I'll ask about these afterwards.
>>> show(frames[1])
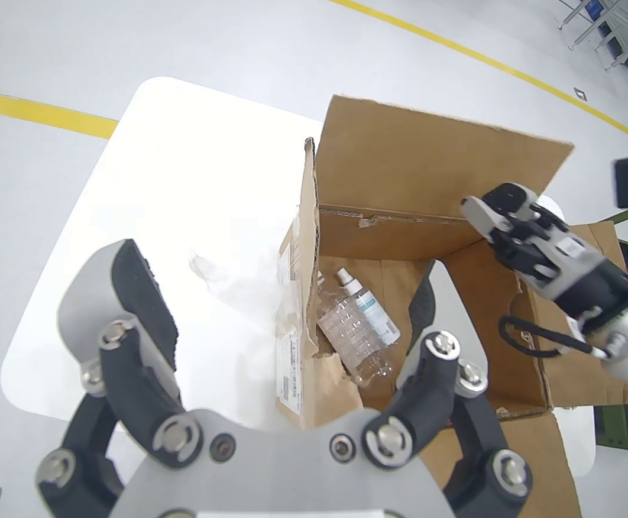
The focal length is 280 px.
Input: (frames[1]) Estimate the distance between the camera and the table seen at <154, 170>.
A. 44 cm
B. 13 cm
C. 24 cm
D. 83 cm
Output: A. 44 cm
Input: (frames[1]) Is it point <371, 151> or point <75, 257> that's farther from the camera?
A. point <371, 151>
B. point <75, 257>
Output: B. point <75, 257>
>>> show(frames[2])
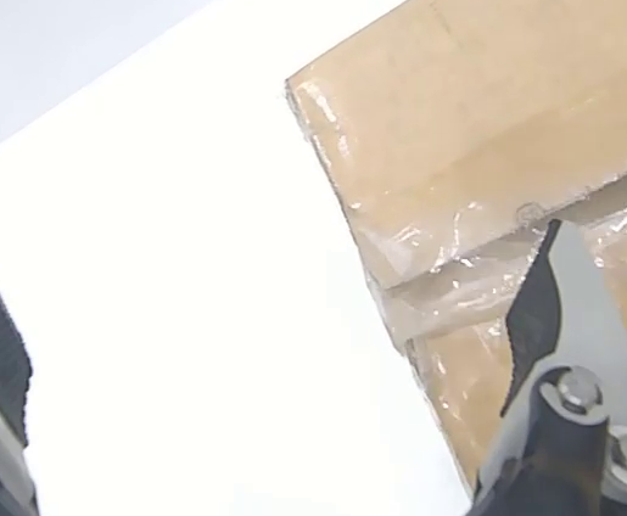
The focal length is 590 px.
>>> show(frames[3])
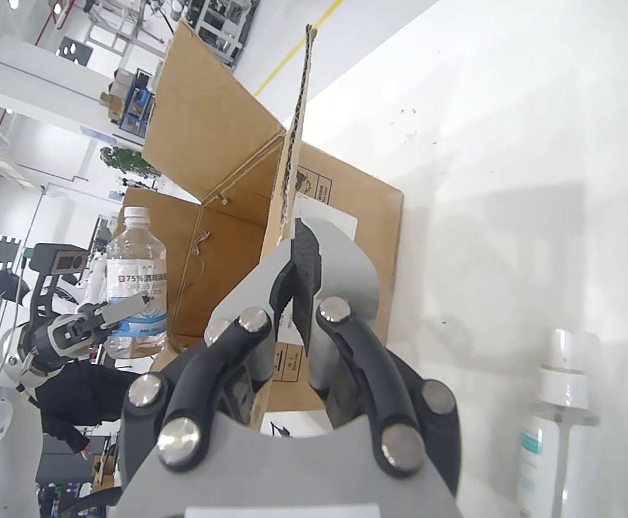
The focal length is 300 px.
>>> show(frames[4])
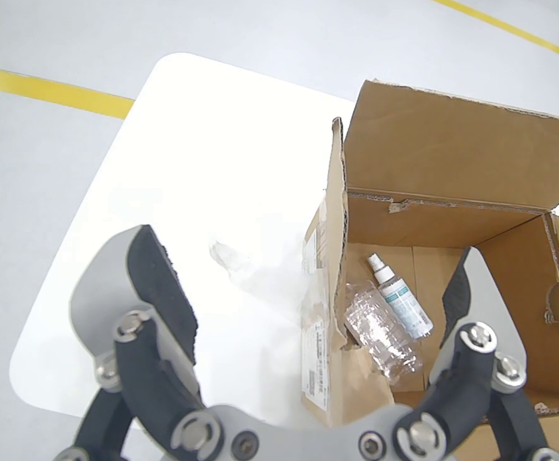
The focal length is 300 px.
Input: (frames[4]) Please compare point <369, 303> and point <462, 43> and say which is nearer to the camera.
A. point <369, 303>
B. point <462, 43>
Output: A. point <369, 303>
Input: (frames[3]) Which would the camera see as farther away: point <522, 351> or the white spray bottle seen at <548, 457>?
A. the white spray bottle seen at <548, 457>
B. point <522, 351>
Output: B. point <522, 351>
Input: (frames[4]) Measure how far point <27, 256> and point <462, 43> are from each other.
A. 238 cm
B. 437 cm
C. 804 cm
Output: A. 238 cm
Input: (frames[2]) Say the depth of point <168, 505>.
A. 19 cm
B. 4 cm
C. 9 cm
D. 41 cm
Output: D. 41 cm
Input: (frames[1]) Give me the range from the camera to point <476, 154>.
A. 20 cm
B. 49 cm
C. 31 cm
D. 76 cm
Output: C. 31 cm
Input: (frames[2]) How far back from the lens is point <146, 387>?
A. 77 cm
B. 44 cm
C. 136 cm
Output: B. 44 cm
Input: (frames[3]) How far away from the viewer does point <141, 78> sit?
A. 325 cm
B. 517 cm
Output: B. 517 cm
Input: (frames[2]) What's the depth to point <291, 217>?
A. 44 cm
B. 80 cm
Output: A. 44 cm
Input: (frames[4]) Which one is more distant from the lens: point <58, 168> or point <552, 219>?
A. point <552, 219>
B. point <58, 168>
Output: B. point <58, 168>
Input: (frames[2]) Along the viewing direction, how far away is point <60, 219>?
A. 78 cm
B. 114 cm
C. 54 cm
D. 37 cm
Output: C. 54 cm
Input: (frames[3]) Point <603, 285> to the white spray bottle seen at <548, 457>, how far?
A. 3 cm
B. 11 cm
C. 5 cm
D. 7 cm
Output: B. 11 cm
